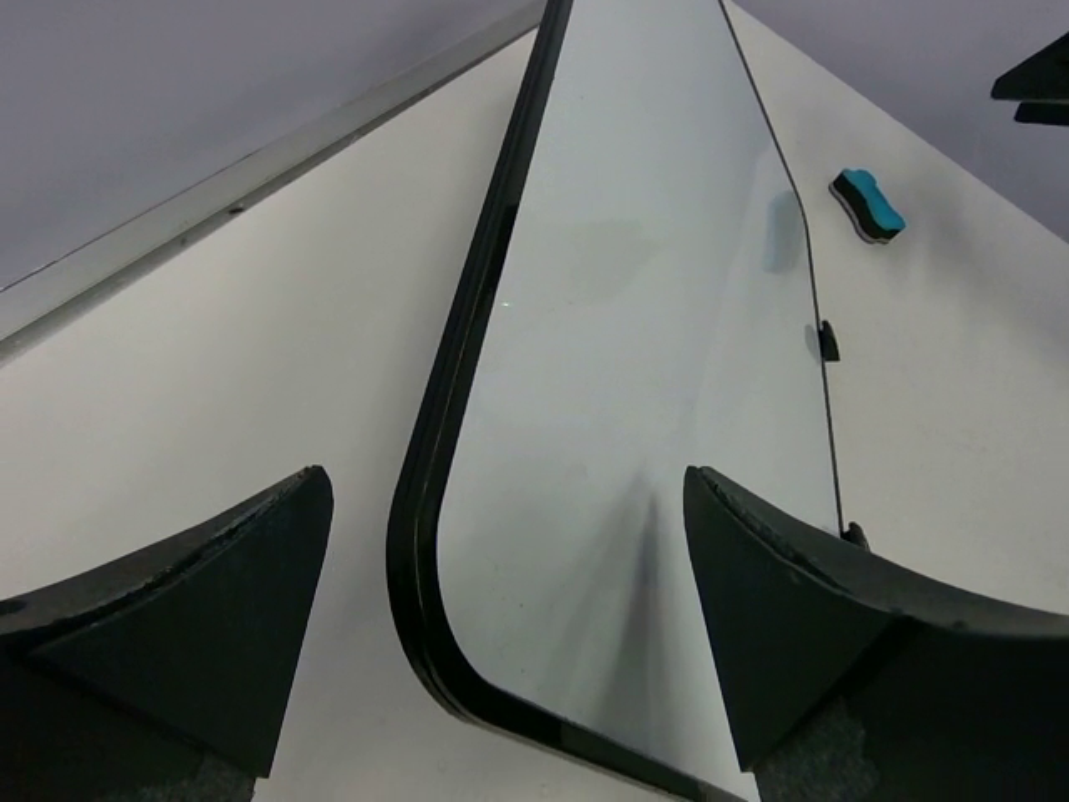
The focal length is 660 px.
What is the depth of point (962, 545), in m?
0.424
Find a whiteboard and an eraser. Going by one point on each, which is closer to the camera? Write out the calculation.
Whiteboard: pixel (652, 335), depth: about 18.8 cm
Eraser: pixel (869, 204), depth: about 56.5 cm
Compare the depths: 18.8 < 56.5
Answer: whiteboard
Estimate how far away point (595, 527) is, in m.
0.139
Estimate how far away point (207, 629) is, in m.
0.093
